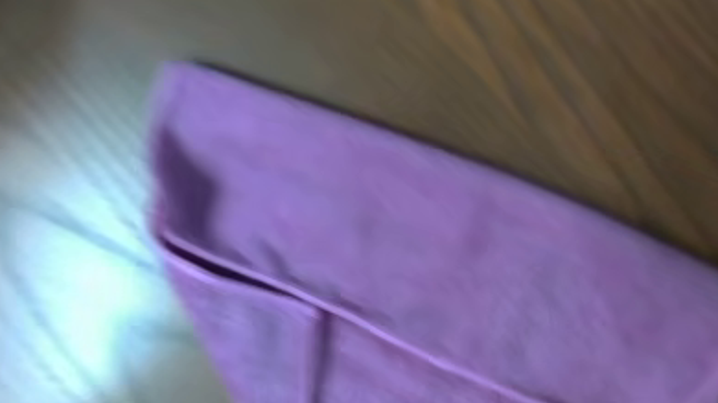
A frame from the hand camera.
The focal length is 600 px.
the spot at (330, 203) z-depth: 11.8 inches.
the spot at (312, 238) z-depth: 11.8 inches.
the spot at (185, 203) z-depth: 12.0 inches.
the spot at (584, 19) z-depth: 11.3 inches.
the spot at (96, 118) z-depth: 12.0 inches.
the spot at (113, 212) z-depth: 12.1 inches.
